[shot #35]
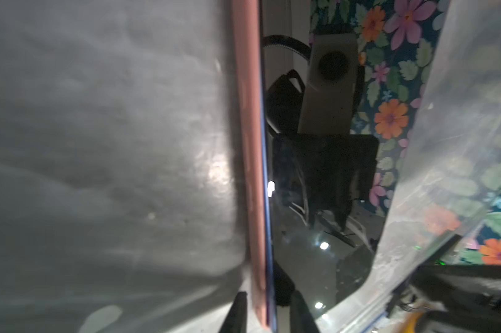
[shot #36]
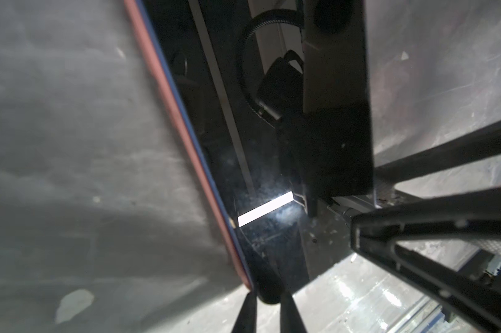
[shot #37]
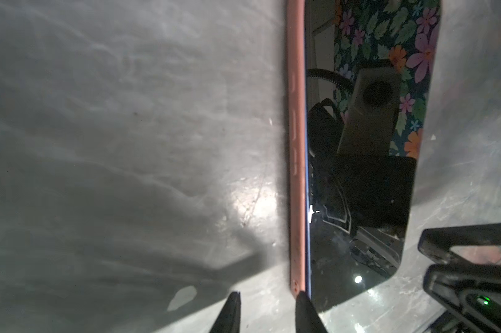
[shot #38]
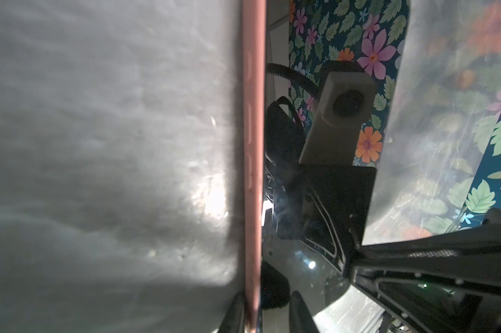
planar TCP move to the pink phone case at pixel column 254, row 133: 0.4 centimeters left / 7.2 centimeters up.
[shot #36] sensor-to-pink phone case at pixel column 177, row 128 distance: 6.7 centimeters.
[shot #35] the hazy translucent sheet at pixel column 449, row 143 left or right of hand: Right.
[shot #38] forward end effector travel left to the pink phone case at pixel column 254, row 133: 0.5 centimeters.
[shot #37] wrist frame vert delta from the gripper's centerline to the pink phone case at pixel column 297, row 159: 5.7 centimeters up.
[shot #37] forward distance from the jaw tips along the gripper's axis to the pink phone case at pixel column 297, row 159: 2.3 centimeters.
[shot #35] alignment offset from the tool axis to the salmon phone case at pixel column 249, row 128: 0.5 centimeters left / 7.5 centimeters up.
